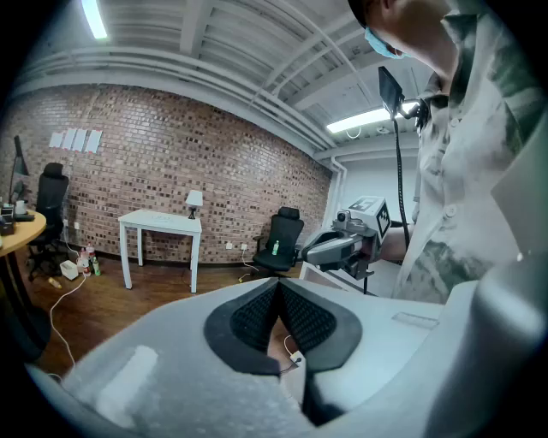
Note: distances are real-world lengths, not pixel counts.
the spot at pixel column 311, row 242 to the spot at pixel column 237, row 203 dist - 174 centimetres
true distance the spot at pixel column 206, row 267 to the spot at pixel column 277, row 159 - 206 centimetres
measured depth of the spot at pixel column 206, row 267 - 171 centimetres
the spot at pixel column 247, row 178/the spot at pixel column 311, row 242 farther from lens - The spot at pixel column 247, row 178
additional distance the spot at pixel column 357, row 159 beyond the spot at pixel column 230, row 187 - 32 centimetres
the spot at pixel column 237, row 203 depth from viewpoint - 185 centimetres
3D dist the spot at pixel column 247, row 178 to the spot at pixel column 357, row 159 - 203 centimetres
distance camera to the spot at pixel column 277, row 159 - 209 centimetres
